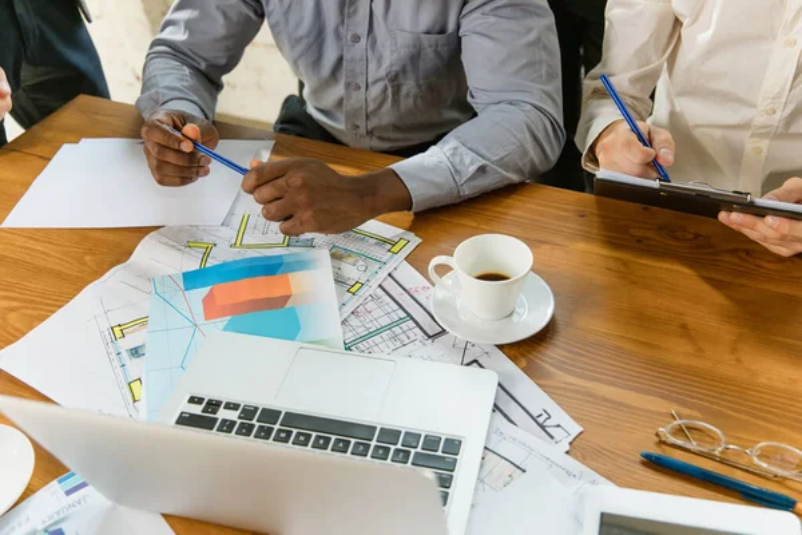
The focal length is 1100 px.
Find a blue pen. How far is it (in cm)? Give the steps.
Pixel: (632, 123)
Endpoints: (602, 75), (669, 181)
Apparent size = sqrt((669 - 602)^2 + (181 - 75)^2) = 125 px
True size: about 15.3 cm
Depth = focal length * true size / apparent size = 1100 * 15.3 / 125 = 134.6 cm
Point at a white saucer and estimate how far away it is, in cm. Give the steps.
Pixel: (496, 329)
Endpoints: (435, 317), (554, 310)
Apparent size = sqrt((554 - 435)^2 + (317 - 310)^2) = 119 px
True size: about 12.5 cm
Depth = focal length * true size / apparent size = 1100 * 12.5 / 119 = 115.5 cm
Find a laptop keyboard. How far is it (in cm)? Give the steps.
Pixel: (328, 436)
Endpoints: (183, 409), (456, 460)
Apparent size = sqrt((456 - 183)^2 + (460 - 409)^2) = 278 px
True size: about 26.1 cm
Depth = focal length * true size / apparent size = 1100 * 26.1 / 278 = 103.3 cm
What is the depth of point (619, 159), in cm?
134.9
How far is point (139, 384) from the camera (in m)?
1.104
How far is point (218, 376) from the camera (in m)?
1.099
